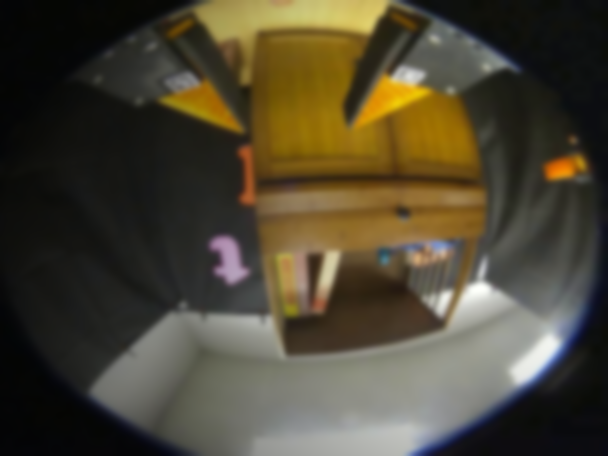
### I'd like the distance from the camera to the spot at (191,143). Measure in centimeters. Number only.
55.7

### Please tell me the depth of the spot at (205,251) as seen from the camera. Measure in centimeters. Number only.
65.6

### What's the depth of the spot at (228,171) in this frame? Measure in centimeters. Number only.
58.2

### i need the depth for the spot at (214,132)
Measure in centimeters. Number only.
54.8

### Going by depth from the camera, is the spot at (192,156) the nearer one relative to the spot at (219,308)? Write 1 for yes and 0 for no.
1

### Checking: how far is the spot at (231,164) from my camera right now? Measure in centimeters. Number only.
57.6

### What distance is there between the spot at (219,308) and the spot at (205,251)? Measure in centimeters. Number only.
27.8

